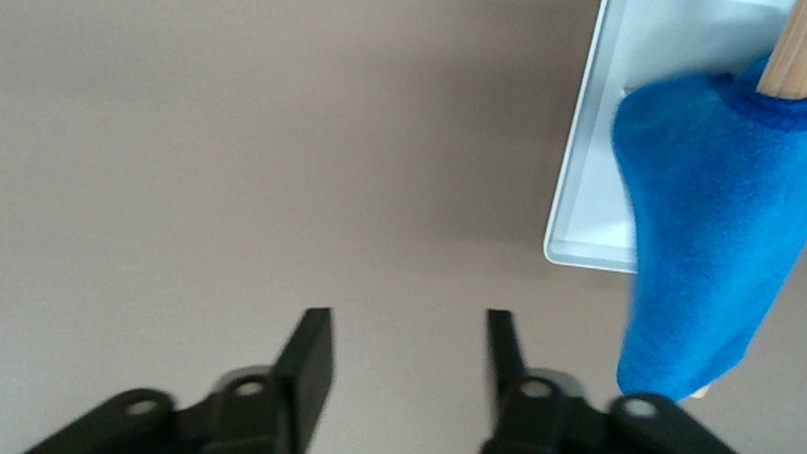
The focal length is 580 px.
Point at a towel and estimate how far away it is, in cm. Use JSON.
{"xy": [732, 170], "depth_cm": 20.6}
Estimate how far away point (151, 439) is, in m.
0.104
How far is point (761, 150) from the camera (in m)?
0.197
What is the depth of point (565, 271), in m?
0.393
